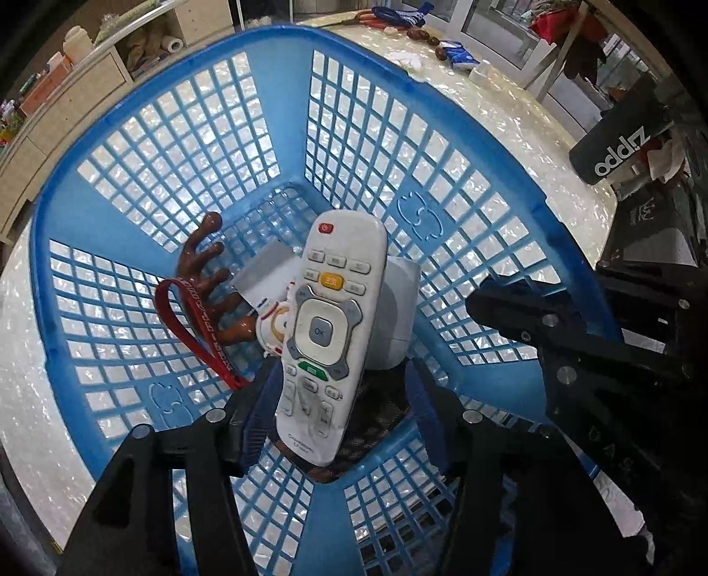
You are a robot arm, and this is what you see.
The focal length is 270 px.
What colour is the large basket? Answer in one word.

Blue

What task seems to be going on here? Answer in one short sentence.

A gripper is handling a remote control in a basket, either picking it up or putting it in.

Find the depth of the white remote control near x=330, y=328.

12.7 cm

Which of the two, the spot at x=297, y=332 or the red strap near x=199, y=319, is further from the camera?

The red strap near x=199, y=319

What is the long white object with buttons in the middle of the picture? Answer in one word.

Remote

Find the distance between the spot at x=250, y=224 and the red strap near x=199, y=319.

9.1 cm

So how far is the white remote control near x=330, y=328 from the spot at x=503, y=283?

8.5 cm

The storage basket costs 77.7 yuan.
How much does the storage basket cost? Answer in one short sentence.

The storage basket costs 77.7 yuan.

